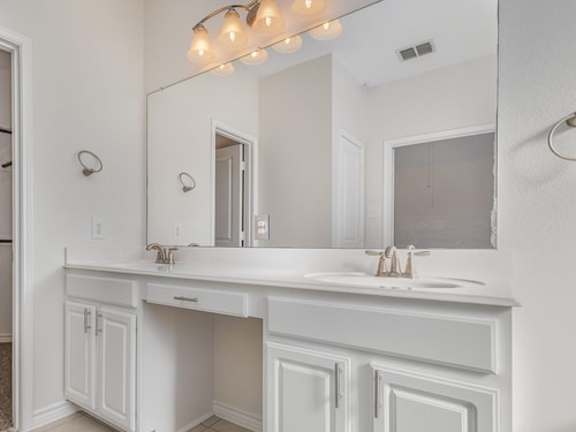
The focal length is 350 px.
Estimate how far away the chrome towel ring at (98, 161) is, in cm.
205.4
